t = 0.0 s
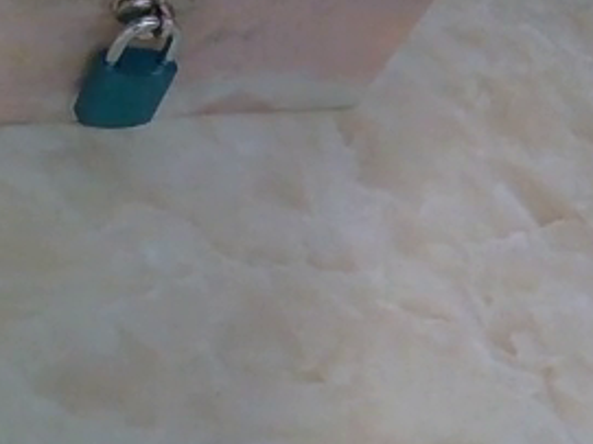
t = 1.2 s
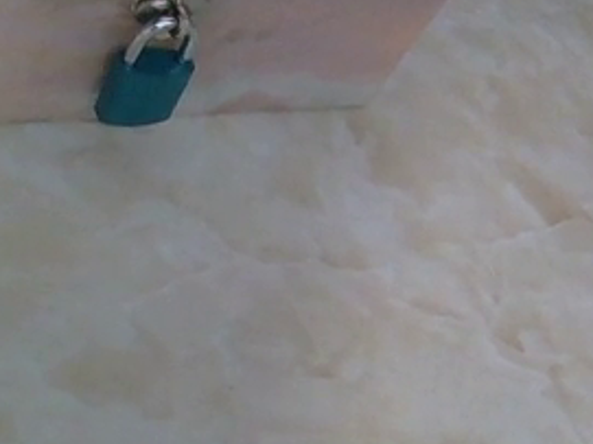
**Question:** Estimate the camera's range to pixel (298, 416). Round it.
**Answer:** around 0.26m

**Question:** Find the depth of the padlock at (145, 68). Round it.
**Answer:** around 0.26m

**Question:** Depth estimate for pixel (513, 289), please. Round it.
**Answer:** around 0.33m

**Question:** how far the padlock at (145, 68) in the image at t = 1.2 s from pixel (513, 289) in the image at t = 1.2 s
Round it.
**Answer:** around 0.17m

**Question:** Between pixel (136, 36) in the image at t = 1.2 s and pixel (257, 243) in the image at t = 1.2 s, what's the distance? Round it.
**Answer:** around 0.08m

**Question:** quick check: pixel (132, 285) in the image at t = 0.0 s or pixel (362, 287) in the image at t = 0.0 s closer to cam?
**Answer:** pixel (132, 285) in the image at t = 0.0 s

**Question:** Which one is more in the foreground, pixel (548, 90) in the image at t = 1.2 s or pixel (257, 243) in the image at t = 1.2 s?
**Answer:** pixel (257, 243) in the image at t = 1.2 s

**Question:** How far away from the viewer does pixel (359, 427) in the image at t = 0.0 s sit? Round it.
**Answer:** around 0.26m

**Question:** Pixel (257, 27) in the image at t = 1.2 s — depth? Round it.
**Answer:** around 0.28m

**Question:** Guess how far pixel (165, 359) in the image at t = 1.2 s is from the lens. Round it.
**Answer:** around 0.25m

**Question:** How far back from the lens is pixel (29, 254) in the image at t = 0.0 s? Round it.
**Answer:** around 0.25m

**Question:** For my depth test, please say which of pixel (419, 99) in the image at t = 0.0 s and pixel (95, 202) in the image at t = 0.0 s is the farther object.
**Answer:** pixel (419, 99) in the image at t = 0.0 s

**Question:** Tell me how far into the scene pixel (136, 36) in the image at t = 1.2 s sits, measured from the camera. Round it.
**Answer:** around 0.26m

